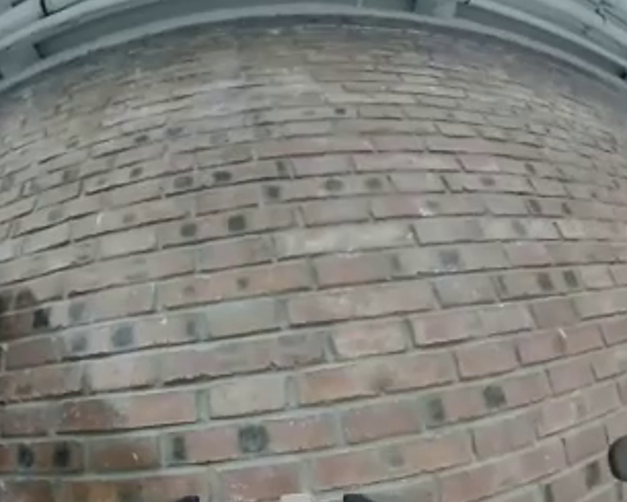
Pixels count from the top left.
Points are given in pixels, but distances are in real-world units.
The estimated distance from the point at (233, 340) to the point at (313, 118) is 53.0 cm.
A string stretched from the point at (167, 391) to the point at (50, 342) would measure 23.1 cm.
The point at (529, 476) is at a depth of 34.1 cm.
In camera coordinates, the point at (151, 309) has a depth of 42.6 cm.
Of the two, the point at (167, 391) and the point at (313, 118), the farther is the point at (313, 118).
